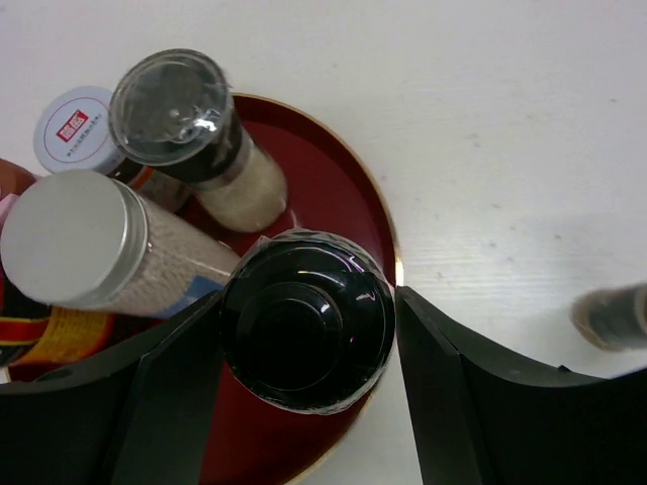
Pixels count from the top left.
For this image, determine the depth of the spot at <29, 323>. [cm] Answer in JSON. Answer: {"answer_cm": 19.8}
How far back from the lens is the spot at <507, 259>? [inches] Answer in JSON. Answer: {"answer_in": 11.1}
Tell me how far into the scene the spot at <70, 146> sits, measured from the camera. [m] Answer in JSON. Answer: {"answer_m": 0.238}
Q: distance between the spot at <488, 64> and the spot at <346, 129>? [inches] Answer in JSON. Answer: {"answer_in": 5.0}
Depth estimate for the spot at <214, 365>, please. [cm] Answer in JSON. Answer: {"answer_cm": 12.6}
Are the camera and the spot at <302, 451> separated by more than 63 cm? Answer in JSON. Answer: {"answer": false}
